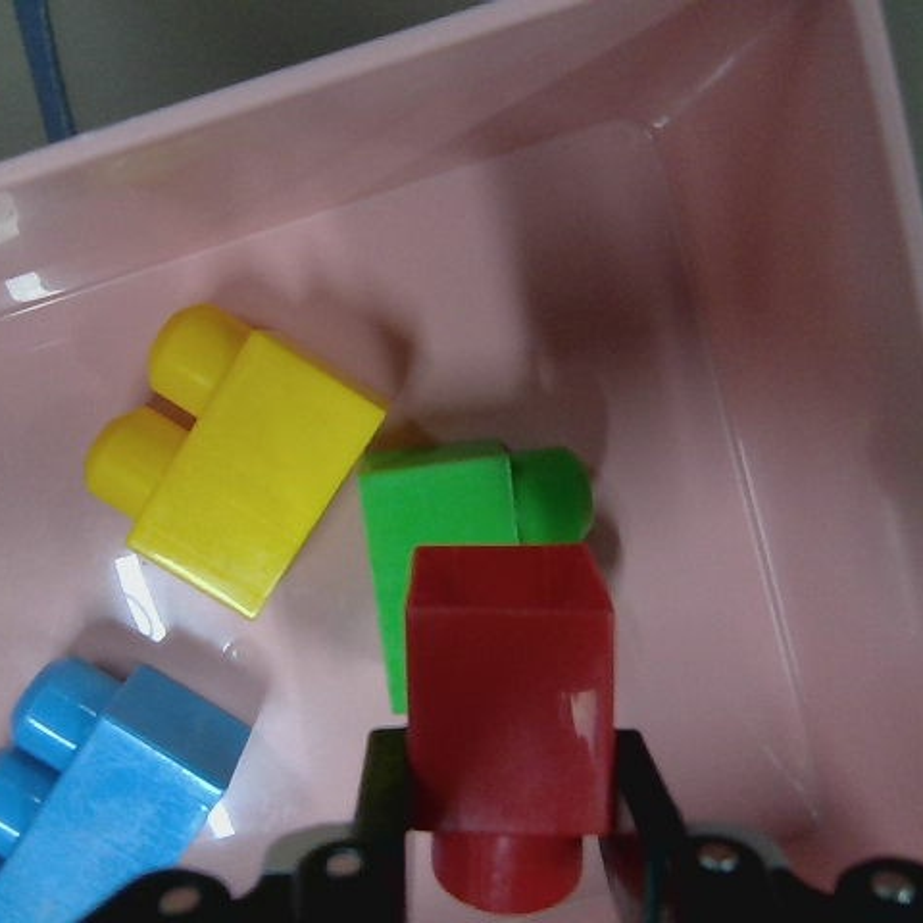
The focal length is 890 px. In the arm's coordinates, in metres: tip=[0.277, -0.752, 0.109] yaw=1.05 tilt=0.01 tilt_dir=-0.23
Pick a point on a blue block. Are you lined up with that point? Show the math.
Blue block: pixel (116, 770)
Where the gripper would land: (504, 783)
Error right in the picture ~ -0.095 m
Error up in the picture ~ -0.027 m
Picture right, in the arm's axes = (cos(yaw), sin(yaw)) = (cos(1.05), sin(1.05)) = (0.498, 0.867)
Picture up, in the arm's axes = (-sin(yaw), cos(yaw)) = (-0.867, 0.498)
Move = error right * picture right + error up * picture up = -0.095 * (0.498, 0.867) + (-0.027) * (-0.867, 0.498) = (-0.024, -0.096) m
New position = tip + move = (0.277, -0.752) + (-0.024, -0.096) = (0.253, -0.848) m
Distance to move = sqrt((-0.024)**2 + (-0.096)**2) = 0.099 m
Lined up (within 0.02 m)? 0.099 >= 0.02, so no
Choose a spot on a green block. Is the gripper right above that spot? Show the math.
Green block: pixel (466, 491)
Where the gripper would land: (504, 783)
Error right in the picture ~ -0.004 m
Error up in the picture ~ 0.044 m
Picture right, in the arm's axes = (cos(yaw), sin(yaw)) = (cos(1.05), sin(1.05)) = (0.498, 0.867)
Picture up, in the arm's axes = (-sin(yaw), cos(yaw)) = (-0.867, 0.498)
Move = error right * picture right + error up * picture up = -0.004 * (0.498, 0.867) + 0.044 * (-0.867, 0.498) = (-0.040, 0.018) m
New position = tip + move = (0.277, -0.752) + (-0.040, 0.018) = (0.237, -0.734) m
Distance to move = sqrt((-0.040)**2 + 0.018**2) = 0.044 m
Lined up (within 0.02 m)? 0.044 >= 0.02, so no
